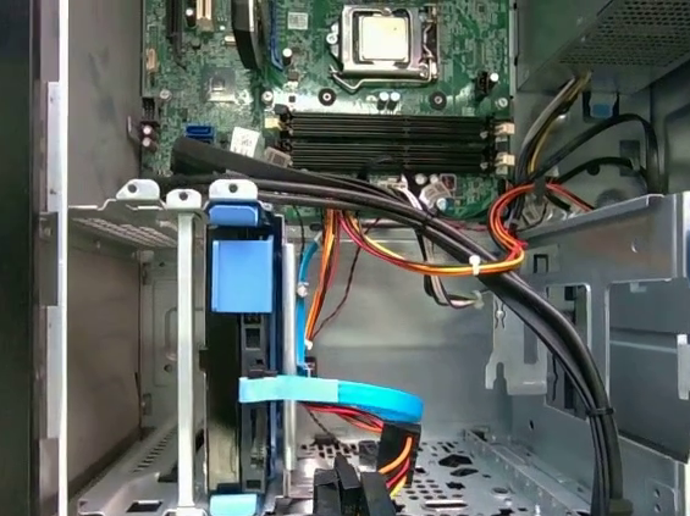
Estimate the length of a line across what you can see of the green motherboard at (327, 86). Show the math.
Actual size ≈ 24.4 cm
Opposite edges: (143, 86), (508, 86)
Apparent size = 508 - 143 = 365 px
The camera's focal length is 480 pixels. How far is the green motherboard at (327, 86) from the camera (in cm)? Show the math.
Depth = focal length · actual size / apparent size = 480 · 24.4 / 365 = 32.1 cm
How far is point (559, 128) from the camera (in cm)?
33.4
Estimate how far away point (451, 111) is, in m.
0.32
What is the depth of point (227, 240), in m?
0.18
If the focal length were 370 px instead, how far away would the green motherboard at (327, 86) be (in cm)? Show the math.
Depth = focal length · actual size / apparent size = 370 · 24.4 / 365 = 24.7 cm
